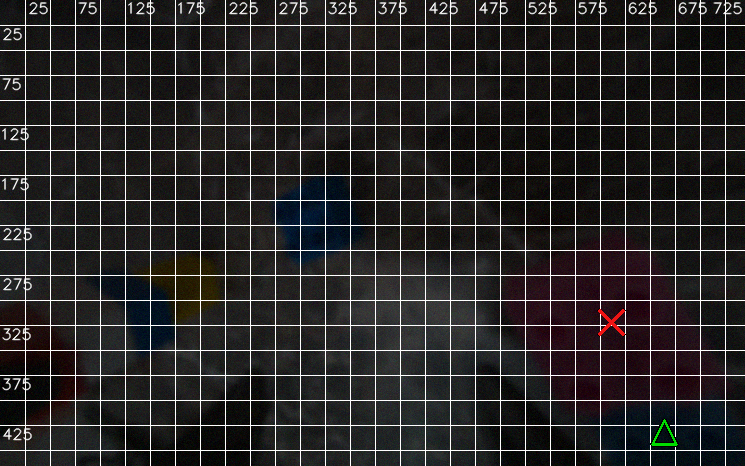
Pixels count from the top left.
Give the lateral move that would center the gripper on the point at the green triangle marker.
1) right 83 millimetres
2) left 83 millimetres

1)

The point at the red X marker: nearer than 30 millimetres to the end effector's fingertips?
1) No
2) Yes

1)

